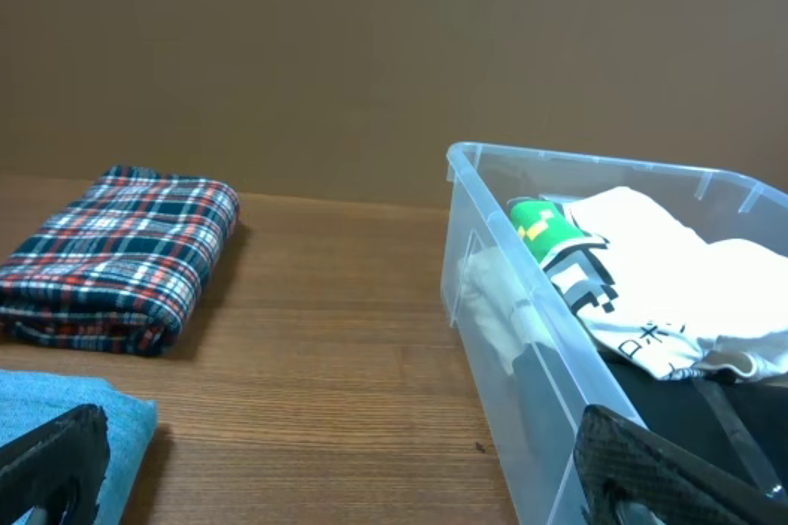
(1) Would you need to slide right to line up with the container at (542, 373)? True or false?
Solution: true
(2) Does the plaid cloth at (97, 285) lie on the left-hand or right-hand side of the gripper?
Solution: left
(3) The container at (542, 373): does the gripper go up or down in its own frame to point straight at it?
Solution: down
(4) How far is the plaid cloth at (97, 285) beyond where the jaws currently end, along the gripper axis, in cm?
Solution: 20.9 cm
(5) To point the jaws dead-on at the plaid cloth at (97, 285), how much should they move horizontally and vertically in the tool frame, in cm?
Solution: 16.5 cm left; 8.6 cm down
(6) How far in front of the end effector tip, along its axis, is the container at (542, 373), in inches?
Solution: 4.2 in
